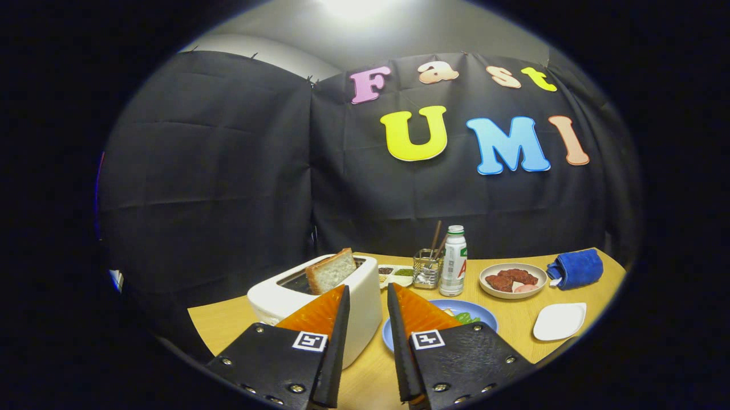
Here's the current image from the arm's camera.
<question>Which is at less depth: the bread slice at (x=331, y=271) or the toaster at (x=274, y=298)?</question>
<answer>The toaster is the nearer one.</answer>
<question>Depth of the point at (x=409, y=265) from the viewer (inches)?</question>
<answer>26.7 inches or so.</answer>
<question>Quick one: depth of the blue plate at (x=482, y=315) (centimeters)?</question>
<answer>Its depth is about 26.3 centimeters.</answer>
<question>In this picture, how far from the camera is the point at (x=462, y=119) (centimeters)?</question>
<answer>Estimated at 68.2 centimeters.</answer>
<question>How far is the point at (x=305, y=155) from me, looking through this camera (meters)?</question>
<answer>1.047 meters from the camera.</answer>
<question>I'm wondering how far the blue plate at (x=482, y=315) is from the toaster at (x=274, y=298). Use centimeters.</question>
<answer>approx 36.4 centimeters</answer>
